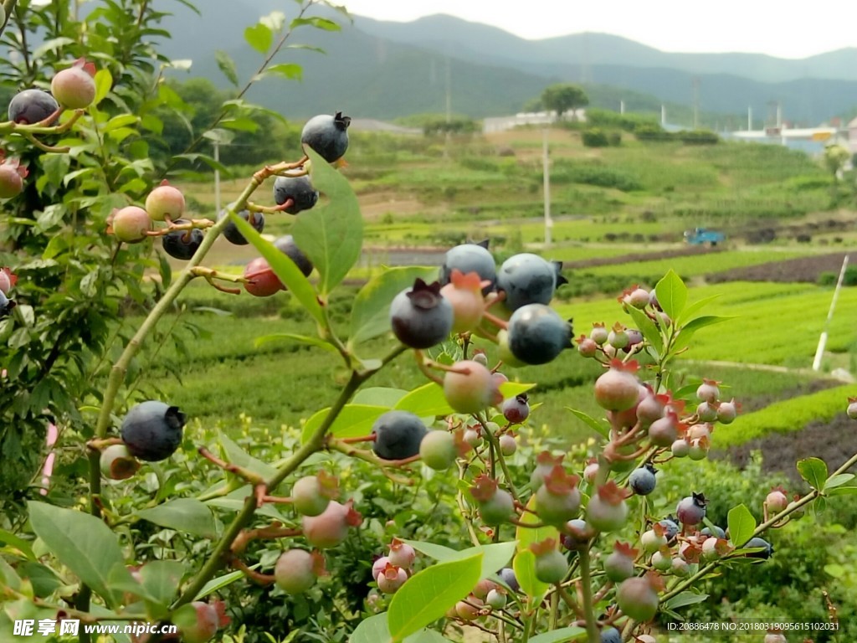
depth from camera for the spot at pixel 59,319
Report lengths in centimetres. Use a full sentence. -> The estimated depth of the spot at pixel 59,319 from the camera is 42.7 centimetres.
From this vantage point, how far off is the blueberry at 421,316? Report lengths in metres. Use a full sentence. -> The distance between the lens and the blueberry at 421,316 is 0.288 metres.
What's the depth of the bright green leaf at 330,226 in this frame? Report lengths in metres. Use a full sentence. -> The bright green leaf at 330,226 sits 0.292 metres from the camera.
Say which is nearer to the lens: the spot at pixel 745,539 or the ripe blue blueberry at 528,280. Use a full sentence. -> Comparing how far the spot at pixel 745,539 and the ripe blue blueberry at 528,280 are from the camera, the nearer is the ripe blue blueberry at 528,280.
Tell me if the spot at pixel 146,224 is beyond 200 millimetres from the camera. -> Yes
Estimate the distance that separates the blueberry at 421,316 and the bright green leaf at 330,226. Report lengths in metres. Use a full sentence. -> The segment joining the blueberry at 421,316 and the bright green leaf at 330,226 has a length of 0.032 metres.
